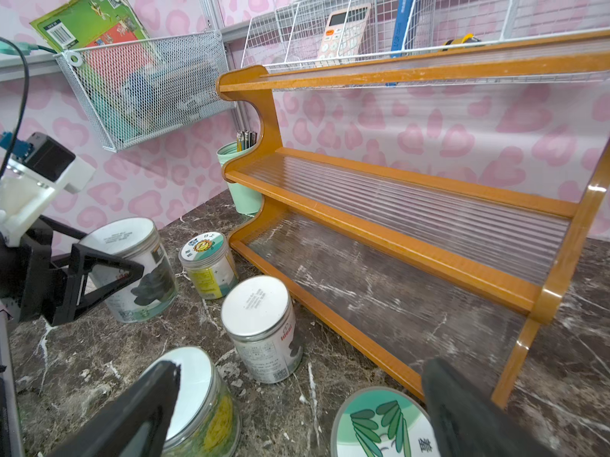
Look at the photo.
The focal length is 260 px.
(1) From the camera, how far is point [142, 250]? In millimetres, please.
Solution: 284 mm
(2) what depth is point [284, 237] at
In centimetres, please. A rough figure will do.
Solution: 58 cm
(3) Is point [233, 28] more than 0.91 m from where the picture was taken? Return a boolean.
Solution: False
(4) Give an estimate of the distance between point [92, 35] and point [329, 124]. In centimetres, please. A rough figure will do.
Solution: 54 cm
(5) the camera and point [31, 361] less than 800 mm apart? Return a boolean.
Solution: True
